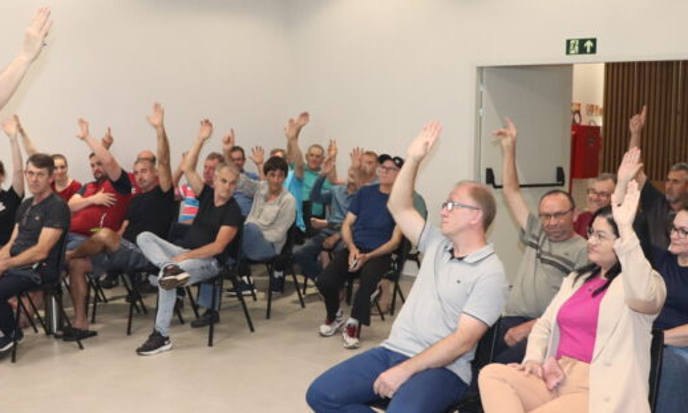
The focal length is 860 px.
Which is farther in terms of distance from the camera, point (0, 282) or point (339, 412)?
point (0, 282)

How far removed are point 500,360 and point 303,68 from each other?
20.5ft

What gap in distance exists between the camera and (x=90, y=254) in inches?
244

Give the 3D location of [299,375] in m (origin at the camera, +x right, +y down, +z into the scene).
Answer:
(-0.27, 1.04, 5.26)

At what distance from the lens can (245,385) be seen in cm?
506

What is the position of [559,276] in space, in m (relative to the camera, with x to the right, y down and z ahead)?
(1.04, 0.34, 4.16)

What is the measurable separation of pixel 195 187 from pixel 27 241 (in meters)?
1.31

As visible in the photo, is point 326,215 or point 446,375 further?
point 326,215

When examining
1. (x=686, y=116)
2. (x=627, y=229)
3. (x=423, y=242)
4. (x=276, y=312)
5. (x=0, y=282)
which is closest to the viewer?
(x=627, y=229)

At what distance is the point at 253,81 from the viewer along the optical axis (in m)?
9.40

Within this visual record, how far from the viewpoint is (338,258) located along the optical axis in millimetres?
6300

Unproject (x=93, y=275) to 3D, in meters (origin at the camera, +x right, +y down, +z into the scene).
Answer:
(-1.85, 0.51, 6.32)

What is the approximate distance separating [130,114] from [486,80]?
341cm

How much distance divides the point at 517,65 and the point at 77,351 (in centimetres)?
453

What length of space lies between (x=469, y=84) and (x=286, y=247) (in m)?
2.45

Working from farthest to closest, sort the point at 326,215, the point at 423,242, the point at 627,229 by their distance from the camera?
1. the point at 326,215
2. the point at 423,242
3. the point at 627,229

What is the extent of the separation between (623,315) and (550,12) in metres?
4.89

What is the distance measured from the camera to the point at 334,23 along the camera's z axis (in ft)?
30.2

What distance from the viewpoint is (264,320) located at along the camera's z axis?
6635mm

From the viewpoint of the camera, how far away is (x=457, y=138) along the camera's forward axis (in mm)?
8166

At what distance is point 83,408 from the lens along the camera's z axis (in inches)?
184

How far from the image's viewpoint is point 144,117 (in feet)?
27.8

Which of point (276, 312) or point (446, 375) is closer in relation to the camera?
point (446, 375)
